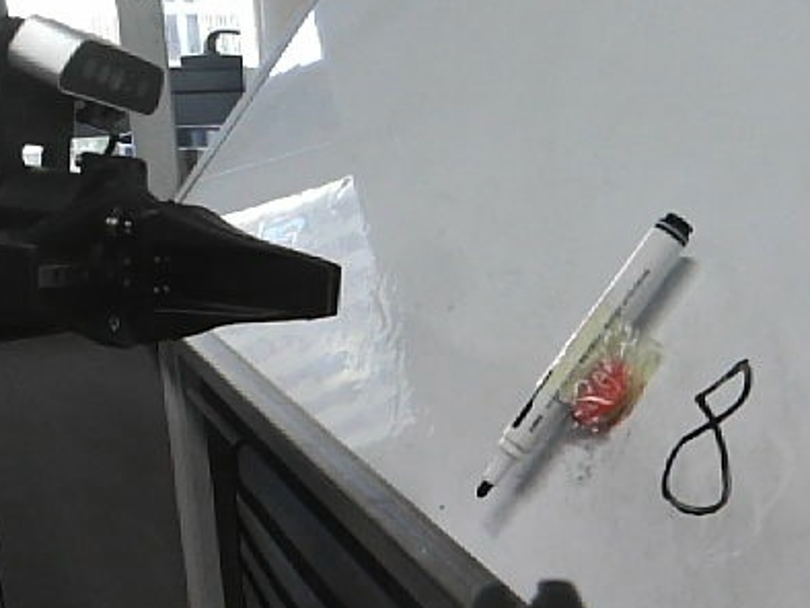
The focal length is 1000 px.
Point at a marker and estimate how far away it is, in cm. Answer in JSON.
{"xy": [636, 282], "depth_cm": 41.4}
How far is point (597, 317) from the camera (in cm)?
40.9
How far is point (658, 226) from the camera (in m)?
0.41
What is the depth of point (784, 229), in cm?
38.7
